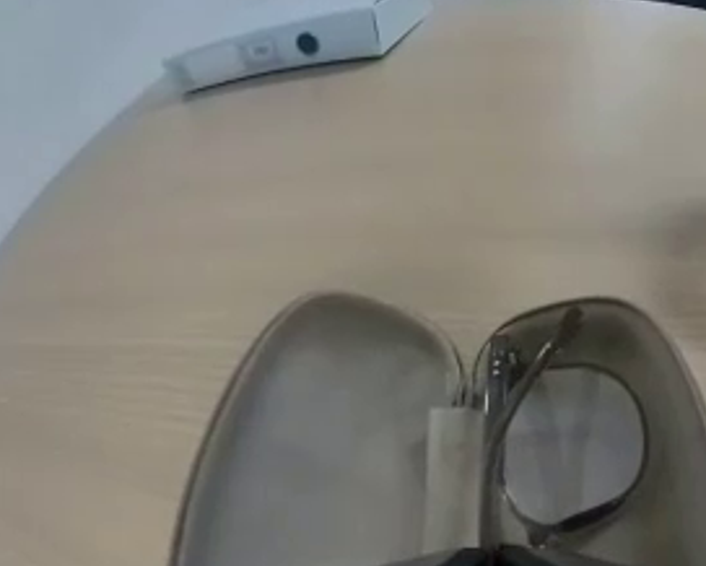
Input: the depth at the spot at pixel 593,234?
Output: Roughly 19 cm from the viewpoint.
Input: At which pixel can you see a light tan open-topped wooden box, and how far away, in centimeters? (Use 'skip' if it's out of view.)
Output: skip
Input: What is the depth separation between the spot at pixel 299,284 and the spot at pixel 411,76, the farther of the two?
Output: by 17 cm
